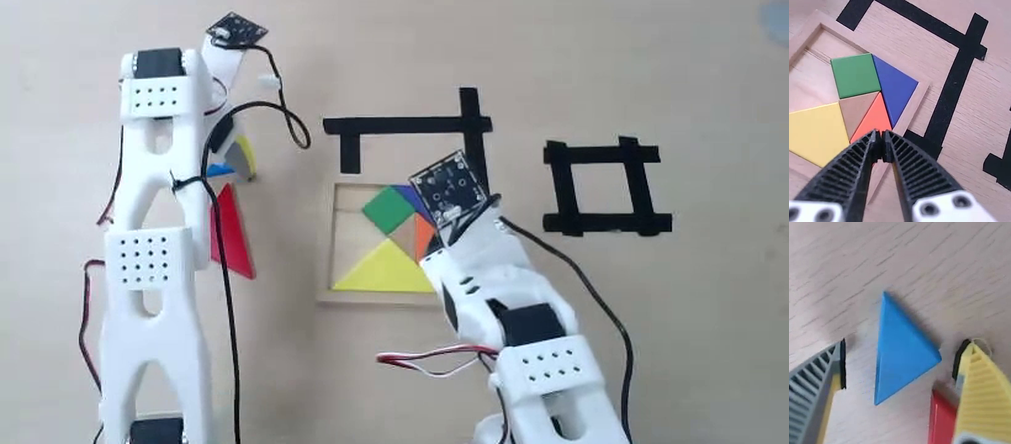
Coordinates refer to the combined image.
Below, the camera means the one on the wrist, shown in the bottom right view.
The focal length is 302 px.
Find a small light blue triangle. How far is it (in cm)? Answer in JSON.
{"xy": [897, 339], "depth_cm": 11.1}
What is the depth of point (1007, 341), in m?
0.109
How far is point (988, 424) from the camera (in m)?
0.081
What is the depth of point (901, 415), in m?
0.124
